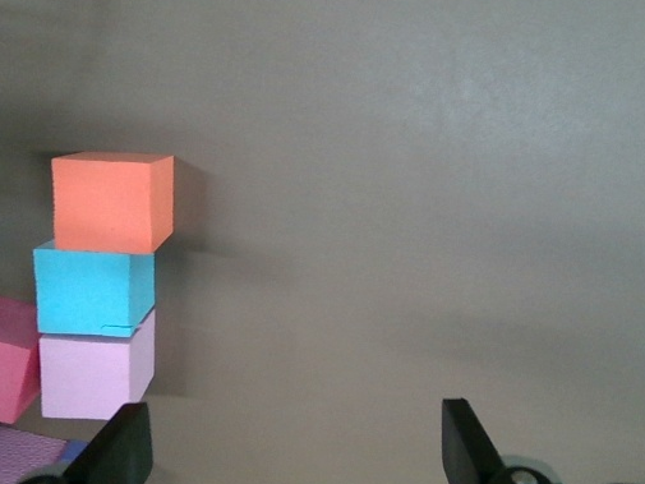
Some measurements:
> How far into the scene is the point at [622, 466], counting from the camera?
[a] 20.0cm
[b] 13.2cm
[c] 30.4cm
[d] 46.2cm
d
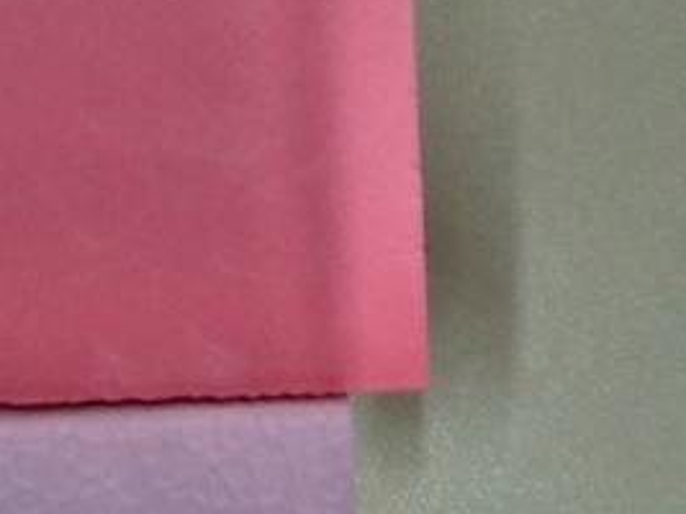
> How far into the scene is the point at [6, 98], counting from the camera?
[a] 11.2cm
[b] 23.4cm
a
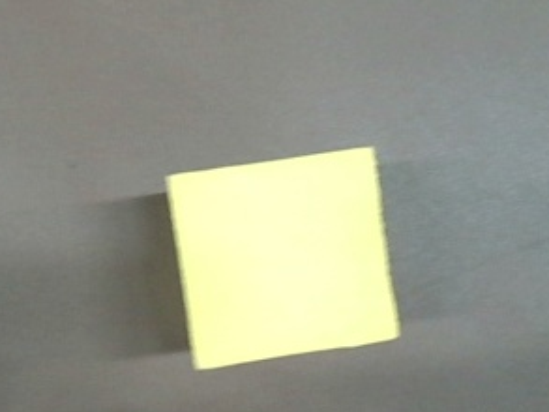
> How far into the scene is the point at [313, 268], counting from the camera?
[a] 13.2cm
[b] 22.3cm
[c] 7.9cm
b
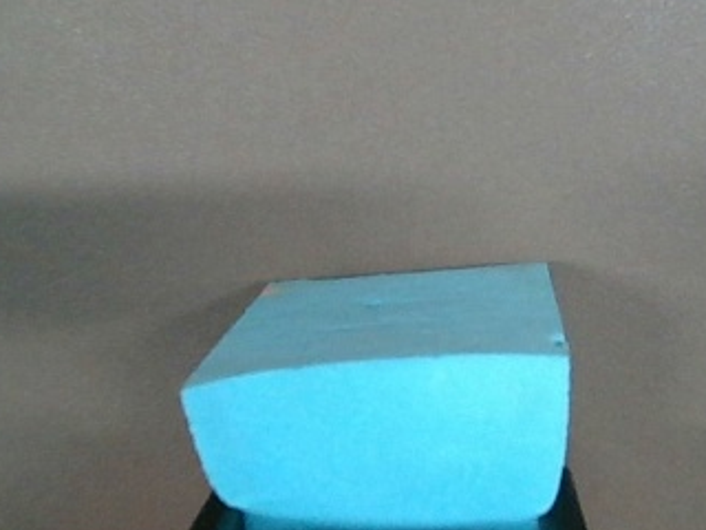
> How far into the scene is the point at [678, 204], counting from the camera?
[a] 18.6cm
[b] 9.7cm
a
